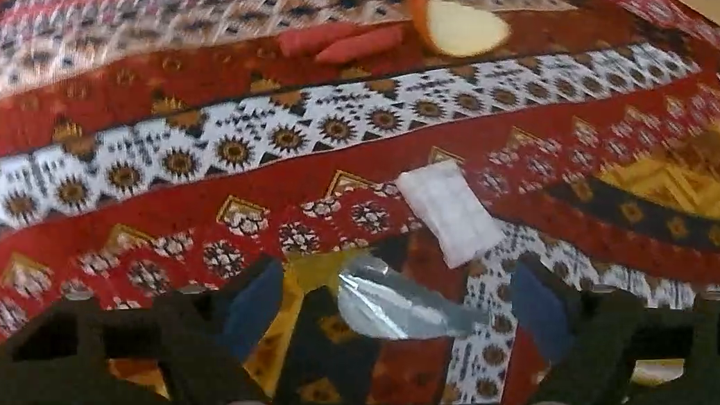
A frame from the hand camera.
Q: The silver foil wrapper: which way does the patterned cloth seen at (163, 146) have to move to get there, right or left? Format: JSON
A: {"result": "right"}
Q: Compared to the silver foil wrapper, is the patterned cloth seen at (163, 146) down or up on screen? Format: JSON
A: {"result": "up"}
